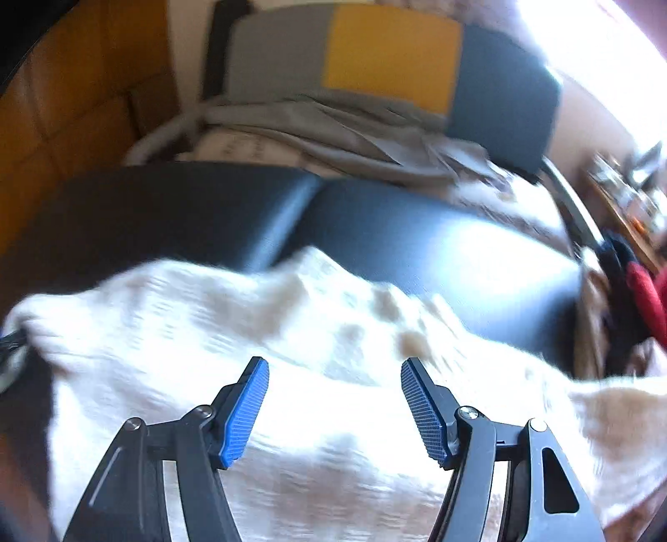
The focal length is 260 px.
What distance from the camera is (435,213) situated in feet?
0.937

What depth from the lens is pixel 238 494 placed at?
11.4 cm

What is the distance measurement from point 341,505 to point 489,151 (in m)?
0.862

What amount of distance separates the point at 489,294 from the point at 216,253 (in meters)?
0.277

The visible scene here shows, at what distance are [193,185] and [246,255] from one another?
0.187m

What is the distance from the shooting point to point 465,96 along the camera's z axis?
50.5cm

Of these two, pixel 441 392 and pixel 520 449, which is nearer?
pixel 520 449

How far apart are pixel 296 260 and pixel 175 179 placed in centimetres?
28.2

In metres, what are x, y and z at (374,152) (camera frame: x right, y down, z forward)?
(0.094, -0.303, 0.500)

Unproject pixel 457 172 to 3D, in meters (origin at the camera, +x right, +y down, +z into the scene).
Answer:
(0.281, -0.265, 0.481)

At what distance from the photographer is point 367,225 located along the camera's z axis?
26.5cm

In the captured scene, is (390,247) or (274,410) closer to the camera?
(274,410)

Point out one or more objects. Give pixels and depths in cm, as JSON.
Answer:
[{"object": "table", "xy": [417, 233], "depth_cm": 26.3}, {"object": "sweater", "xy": [208, 325], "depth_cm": 18.6}]

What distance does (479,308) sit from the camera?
210 millimetres

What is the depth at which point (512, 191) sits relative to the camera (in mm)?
485

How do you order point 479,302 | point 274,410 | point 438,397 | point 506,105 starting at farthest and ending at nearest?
1. point 506,105
2. point 479,302
3. point 274,410
4. point 438,397

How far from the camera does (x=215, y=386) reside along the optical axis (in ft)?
0.500

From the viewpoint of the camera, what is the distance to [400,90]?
54.9cm
